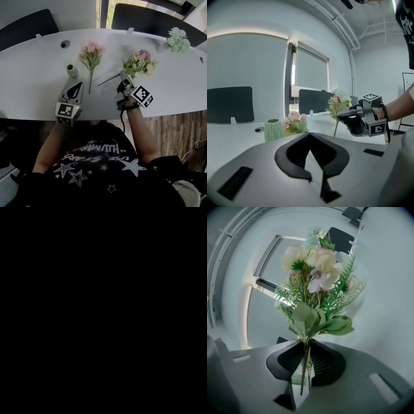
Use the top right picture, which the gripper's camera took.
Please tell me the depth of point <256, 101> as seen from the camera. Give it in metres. 0.440m.
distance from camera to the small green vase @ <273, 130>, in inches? 4.5in, roughly.
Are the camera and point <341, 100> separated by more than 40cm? No.
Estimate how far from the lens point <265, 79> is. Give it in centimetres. The depth is 47.5cm.
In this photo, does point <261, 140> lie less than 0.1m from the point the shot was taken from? No.
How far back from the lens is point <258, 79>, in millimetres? It's roughly 433mm from the lens.
